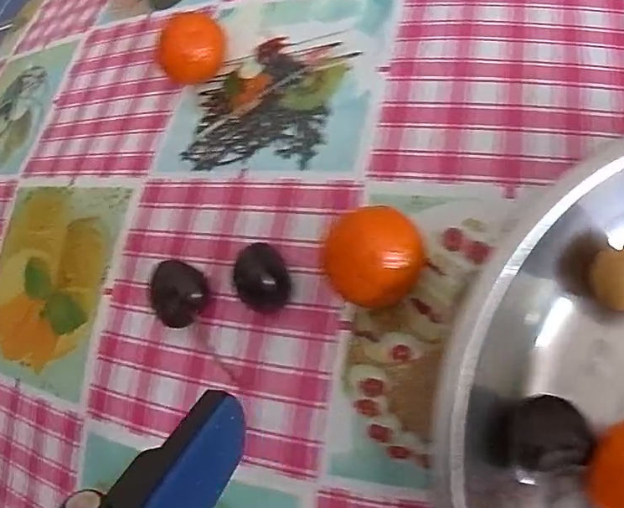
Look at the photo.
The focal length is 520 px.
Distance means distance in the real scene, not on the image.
The Euclidean distance from pixel x=82, y=50 to pixel x=470, y=4 measures 281 mm.
Out of pixel x=141, y=448 and pixel x=187, y=195, the one further from the camera is pixel x=187, y=195.
The direct distance between pixel x=187, y=195 and pixel x=372, y=355 works out to 123 mm.
The camera sees pixel x=372, y=355 at a depth of 191 mm.
